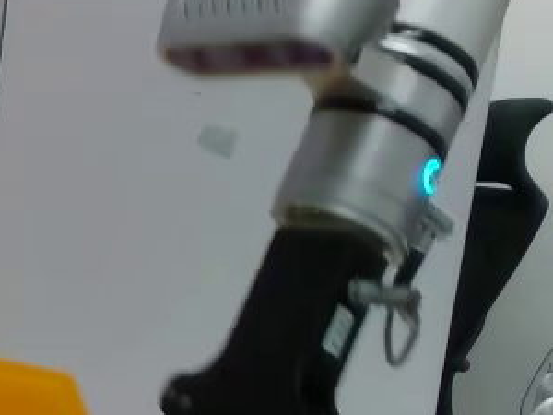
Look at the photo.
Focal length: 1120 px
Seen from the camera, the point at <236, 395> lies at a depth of forty-four centimetres.
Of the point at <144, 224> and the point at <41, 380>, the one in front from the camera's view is the point at <41, 380>.
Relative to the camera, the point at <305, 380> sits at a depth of forty-three centimetres.
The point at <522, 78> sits two hundred fifty-one centimetres from the camera.
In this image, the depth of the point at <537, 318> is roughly two hundred fifty-four centimetres.
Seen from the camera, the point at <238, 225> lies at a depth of ninety centimetres.
